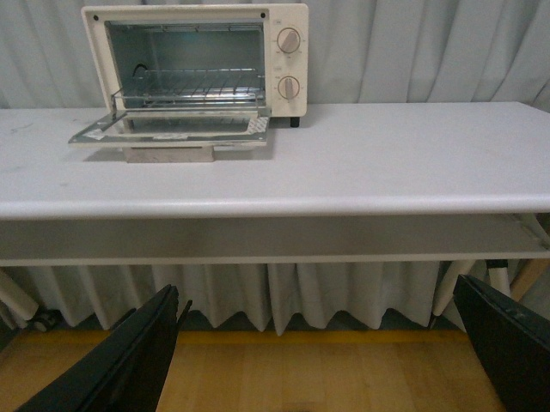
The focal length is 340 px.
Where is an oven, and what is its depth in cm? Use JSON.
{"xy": [284, 60], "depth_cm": 61.8}
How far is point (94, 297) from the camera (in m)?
0.971
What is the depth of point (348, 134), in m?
0.672
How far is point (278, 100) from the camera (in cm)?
65.0
